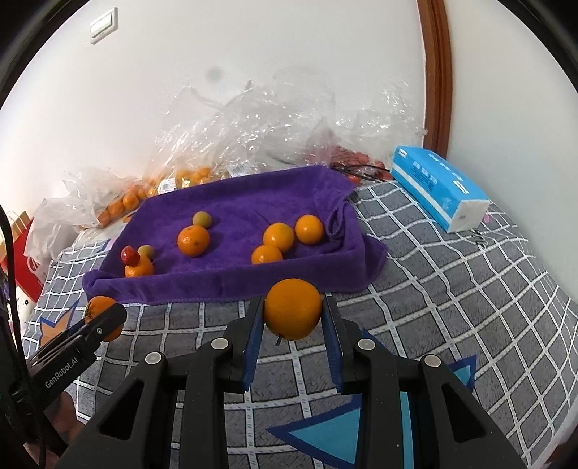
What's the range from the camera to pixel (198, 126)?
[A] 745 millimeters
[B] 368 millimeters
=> B
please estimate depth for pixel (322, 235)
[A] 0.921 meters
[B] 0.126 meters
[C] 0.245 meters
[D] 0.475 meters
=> C
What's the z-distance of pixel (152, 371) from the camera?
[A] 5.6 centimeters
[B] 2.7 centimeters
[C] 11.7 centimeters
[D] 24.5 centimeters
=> A
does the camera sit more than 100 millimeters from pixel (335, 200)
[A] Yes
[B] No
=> A
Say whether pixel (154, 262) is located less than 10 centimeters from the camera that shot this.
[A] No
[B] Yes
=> A
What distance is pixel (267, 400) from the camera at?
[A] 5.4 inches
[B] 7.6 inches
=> A
